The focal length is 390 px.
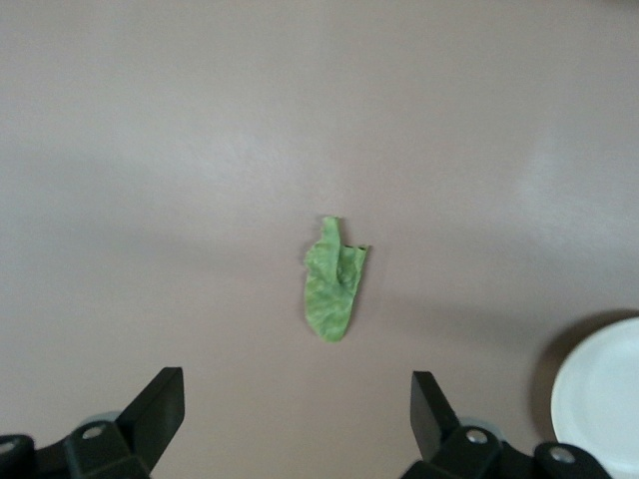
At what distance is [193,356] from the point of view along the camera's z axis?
0.47m

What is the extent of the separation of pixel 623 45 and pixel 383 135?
24.7cm

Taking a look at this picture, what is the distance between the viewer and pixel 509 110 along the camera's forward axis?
40.0 cm

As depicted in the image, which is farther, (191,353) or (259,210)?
(191,353)

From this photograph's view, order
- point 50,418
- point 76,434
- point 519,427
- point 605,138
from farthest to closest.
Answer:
point 50,418 > point 519,427 > point 605,138 > point 76,434

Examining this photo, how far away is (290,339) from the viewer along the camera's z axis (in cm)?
45.8

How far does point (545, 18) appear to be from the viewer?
0.39 m

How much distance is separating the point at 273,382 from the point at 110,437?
0.38m

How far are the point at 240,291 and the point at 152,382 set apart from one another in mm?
327

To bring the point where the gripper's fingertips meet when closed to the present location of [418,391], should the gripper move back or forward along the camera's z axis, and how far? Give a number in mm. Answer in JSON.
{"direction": "back", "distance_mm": 28}

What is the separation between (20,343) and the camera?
0.51 metres

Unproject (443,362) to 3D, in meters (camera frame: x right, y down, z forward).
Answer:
(0.137, 0.135, 0.437)

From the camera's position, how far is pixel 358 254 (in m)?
0.42

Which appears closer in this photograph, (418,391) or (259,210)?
(418,391)

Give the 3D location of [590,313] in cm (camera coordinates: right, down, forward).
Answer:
(28.8, 7.5, 41.2)

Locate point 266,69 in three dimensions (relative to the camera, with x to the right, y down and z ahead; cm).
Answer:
(-6.3, -19.3, 42.7)

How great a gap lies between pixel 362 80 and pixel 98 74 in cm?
31.1

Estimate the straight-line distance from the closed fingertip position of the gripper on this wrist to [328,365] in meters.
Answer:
0.30

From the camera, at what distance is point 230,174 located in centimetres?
44.5

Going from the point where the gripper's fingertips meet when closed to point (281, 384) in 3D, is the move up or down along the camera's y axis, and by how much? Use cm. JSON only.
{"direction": "down", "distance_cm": 10.7}

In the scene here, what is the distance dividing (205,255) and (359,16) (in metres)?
0.32

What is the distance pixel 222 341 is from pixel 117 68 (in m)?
0.35

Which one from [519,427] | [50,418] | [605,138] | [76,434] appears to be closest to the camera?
[76,434]

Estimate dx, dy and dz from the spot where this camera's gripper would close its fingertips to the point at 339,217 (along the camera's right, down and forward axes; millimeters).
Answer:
(30, -92, 270)

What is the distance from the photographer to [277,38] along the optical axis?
42.2 centimetres

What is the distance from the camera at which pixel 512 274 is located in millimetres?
418
